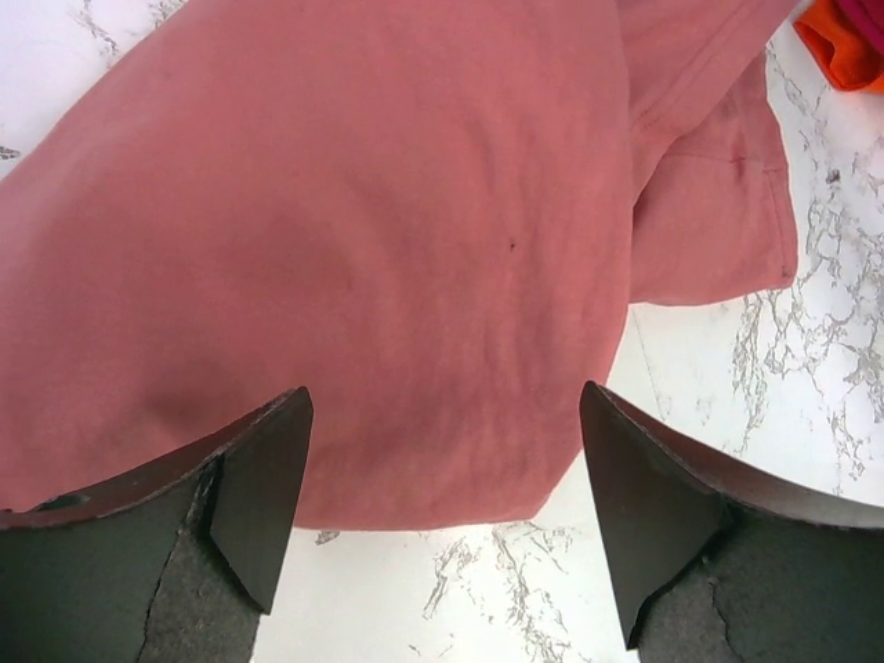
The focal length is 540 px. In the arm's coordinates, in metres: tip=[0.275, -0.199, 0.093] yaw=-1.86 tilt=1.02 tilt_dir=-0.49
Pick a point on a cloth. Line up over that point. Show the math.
Cloth: at (363, 200)
Where the gripper would land: (404, 400)
Error right in the image ≈ -0.017 m
Error up in the image ≈ 0.069 m
Image right, in the arm's axes = (cos(yaw), sin(yaw)) = (cos(-1.86), sin(-1.86)) = (-0.285, -0.958)
Image up, in the arm's axes = (-sin(yaw), cos(yaw)) = (0.958, -0.285)
Move = error right × image right + error up × image up = -0.017 × (-0.285, -0.958) + 0.069 × (0.958, -0.285) = (0.071, -0.003) m
Target = tip + move = (0.275, -0.199) + (0.071, -0.003) = (0.346, -0.202) m
Length of the move = √(0.071² + (-0.003)²) = 0.071 m
Lined up before the move (within 0.02 m)? 0.071 ≥ 0.02, so no
